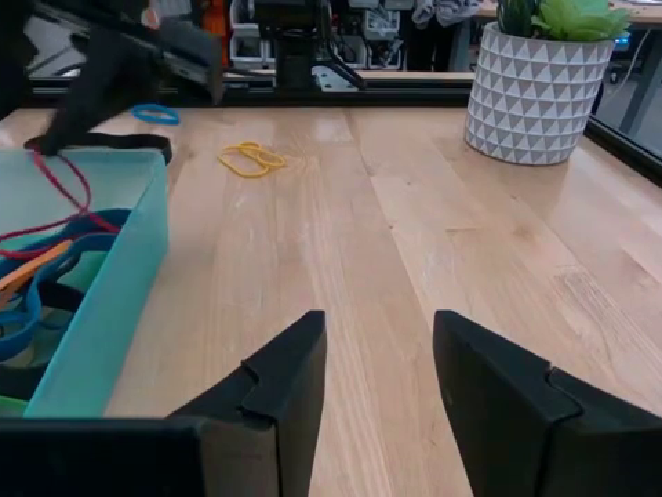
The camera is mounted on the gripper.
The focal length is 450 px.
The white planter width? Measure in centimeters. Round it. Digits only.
12
